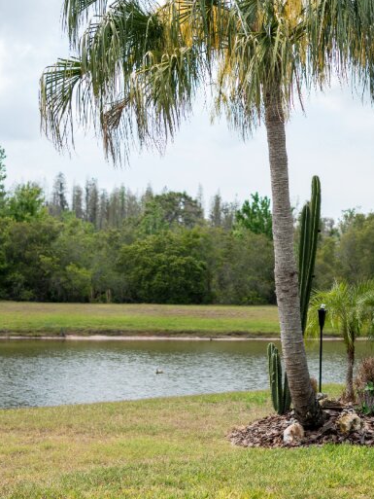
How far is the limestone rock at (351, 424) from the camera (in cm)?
943.8
